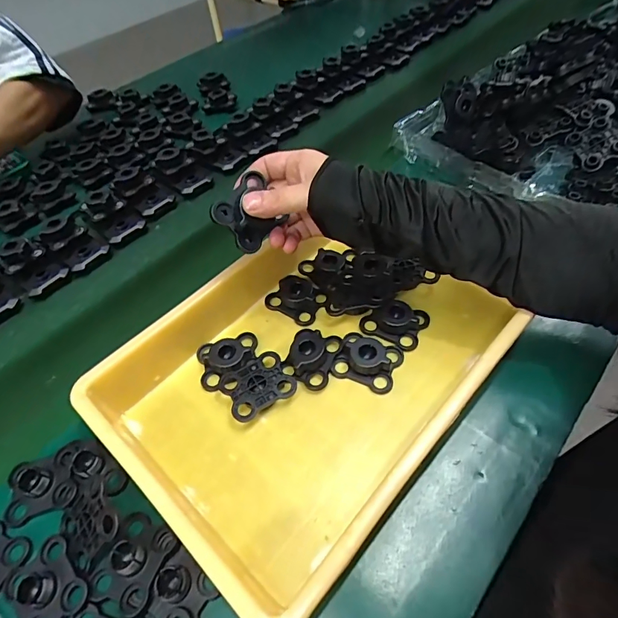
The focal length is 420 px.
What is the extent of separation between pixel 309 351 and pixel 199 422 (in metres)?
0.12

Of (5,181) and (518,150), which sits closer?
(518,150)

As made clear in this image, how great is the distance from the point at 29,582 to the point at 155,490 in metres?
0.11

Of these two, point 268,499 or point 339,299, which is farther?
point 339,299

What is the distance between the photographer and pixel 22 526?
33.7 cm

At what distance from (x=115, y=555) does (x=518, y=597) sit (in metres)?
0.27

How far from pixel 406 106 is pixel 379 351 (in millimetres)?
674

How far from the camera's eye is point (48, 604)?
29.6cm

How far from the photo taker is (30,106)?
66.3cm

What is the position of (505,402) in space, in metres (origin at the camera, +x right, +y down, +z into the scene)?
(0.174, 0.083, 0.374)

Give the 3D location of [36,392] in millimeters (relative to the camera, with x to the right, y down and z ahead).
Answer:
(-276, 85, 427)

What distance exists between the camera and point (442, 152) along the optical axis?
57.2 cm

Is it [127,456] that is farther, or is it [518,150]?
[518,150]

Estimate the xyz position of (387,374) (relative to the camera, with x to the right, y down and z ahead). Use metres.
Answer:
(0.072, 0.060, 0.389)

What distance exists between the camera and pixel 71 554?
31.5 cm

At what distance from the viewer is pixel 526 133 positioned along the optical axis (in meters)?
0.57

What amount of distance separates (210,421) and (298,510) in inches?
4.35

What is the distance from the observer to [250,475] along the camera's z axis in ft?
1.15

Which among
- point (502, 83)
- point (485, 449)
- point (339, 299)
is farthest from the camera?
point (502, 83)

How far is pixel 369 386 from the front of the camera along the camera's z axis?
15.24 inches

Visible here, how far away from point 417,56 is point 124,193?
68.8cm

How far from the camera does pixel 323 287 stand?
45.2cm

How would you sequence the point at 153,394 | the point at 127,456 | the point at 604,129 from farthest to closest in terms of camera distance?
the point at 604,129 > the point at 153,394 > the point at 127,456
